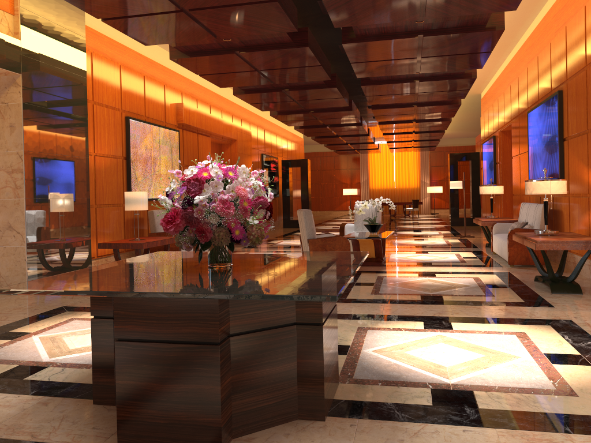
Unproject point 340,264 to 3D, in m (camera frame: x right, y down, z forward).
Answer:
(0.26, 0.36, 2.92)

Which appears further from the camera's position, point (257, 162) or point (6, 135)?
point (257, 162)

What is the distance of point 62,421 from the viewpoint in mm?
2656

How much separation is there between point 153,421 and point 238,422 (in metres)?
0.39

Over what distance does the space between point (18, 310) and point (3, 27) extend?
341cm

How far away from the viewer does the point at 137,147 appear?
904 cm

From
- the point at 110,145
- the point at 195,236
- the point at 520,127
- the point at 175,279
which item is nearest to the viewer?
the point at 175,279

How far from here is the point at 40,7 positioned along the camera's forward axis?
671cm

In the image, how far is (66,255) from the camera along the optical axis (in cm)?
710

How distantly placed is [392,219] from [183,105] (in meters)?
14.5

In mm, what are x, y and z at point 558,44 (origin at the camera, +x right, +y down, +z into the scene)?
(3857, -2290, 7486)

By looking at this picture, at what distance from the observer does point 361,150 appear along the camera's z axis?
81.0ft

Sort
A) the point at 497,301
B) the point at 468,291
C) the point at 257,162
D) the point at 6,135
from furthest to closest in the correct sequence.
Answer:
the point at 257,162
the point at 6,135
the point at 468,291
the point at 497,301

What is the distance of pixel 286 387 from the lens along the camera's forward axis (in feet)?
8.44

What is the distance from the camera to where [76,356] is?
3.77 meters

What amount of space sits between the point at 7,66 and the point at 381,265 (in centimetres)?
584

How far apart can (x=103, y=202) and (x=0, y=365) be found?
473 cm

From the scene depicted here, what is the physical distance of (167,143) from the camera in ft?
33.3

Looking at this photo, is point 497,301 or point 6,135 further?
point 6,135

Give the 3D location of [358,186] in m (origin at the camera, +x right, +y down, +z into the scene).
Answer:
(3.64, -0.84, 29.70)

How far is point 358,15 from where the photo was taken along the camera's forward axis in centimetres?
611

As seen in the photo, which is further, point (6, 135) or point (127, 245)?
point (127, 245)

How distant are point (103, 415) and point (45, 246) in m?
4.60
